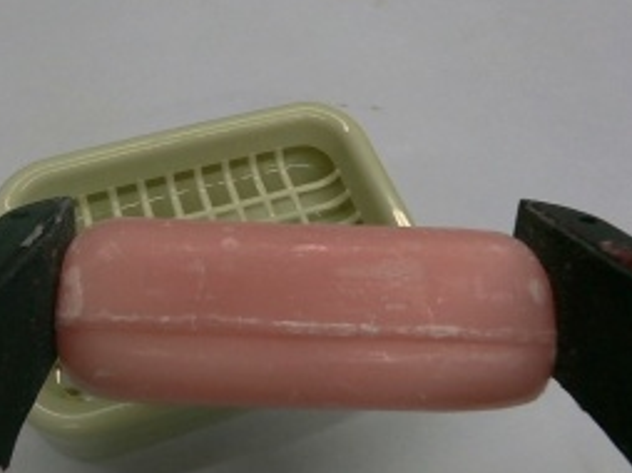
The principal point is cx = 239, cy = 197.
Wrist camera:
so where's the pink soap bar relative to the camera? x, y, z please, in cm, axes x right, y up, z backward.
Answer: (-0.3, -1.7, -7.7)
